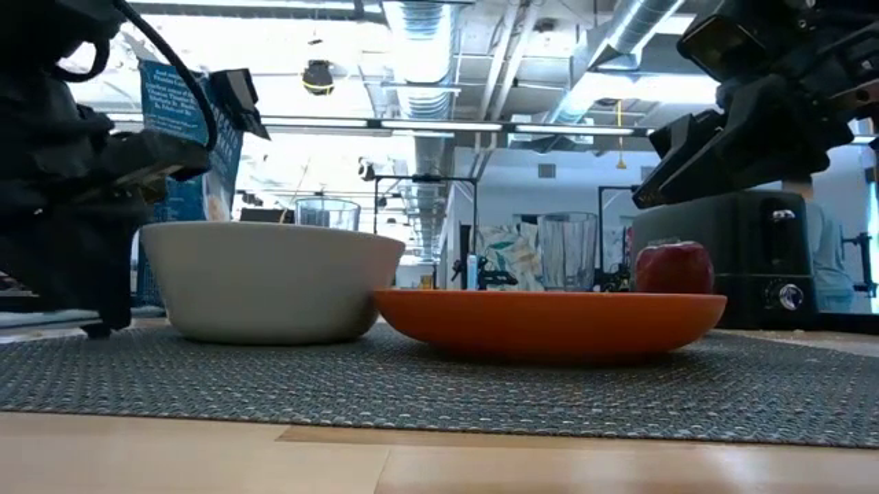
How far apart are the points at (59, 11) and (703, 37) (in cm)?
36.2
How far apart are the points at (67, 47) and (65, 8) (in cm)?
3.7
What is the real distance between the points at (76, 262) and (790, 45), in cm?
43.0
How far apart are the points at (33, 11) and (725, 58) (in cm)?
38.9
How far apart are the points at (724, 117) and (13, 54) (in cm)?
43.8
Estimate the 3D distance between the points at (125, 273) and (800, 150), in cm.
40.5
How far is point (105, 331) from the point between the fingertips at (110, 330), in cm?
0.4
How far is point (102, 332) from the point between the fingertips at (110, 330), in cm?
0.4
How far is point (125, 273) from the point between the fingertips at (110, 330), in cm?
3.6
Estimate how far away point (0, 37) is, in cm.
23.2
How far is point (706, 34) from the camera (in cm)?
28.1
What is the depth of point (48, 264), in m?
0.270
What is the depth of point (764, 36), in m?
0.259
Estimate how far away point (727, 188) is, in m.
0.252
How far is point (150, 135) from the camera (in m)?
0.243
